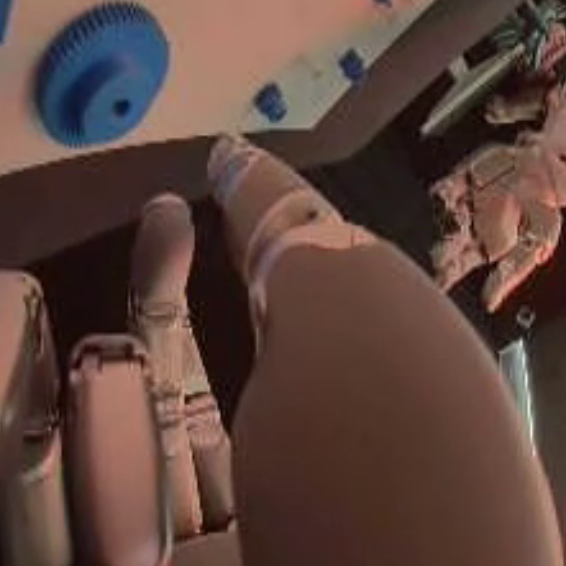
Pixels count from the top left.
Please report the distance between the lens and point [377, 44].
Approx. 318 millimeters
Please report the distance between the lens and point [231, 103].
Approx. 242 millimeters
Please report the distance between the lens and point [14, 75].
Approx. 99 millimeters
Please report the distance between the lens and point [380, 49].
Approx. 335 millimeters
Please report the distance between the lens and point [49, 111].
Approx. 111 millimeters
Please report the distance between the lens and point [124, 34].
Approx. 112 millimeters
